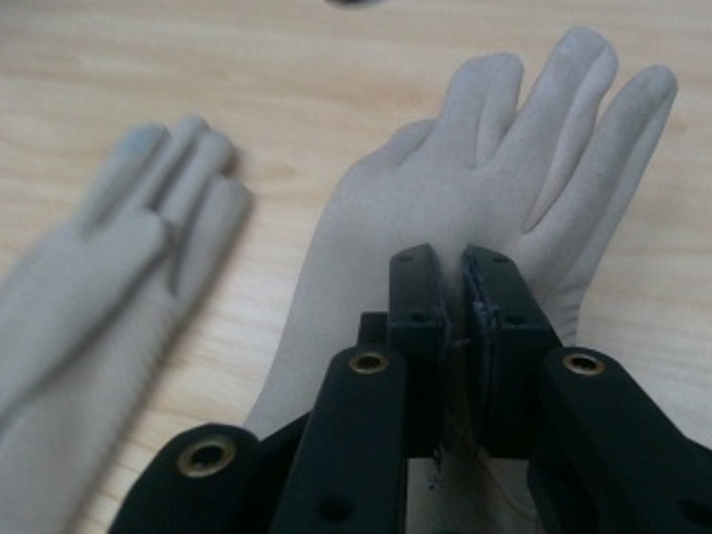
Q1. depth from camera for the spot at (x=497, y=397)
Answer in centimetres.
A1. Roughly 7.0 centimetres from the viewpoint.

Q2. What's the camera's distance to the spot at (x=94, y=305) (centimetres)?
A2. It's roughly 18.1 centimetres from the lens.

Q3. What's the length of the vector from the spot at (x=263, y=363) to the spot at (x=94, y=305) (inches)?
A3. Around 2.6 inches, point to point.

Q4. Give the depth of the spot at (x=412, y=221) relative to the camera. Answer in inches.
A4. I'd estimate 4.0 inches.

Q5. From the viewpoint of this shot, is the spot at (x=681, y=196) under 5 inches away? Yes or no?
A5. no

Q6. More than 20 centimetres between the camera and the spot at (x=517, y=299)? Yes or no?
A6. no

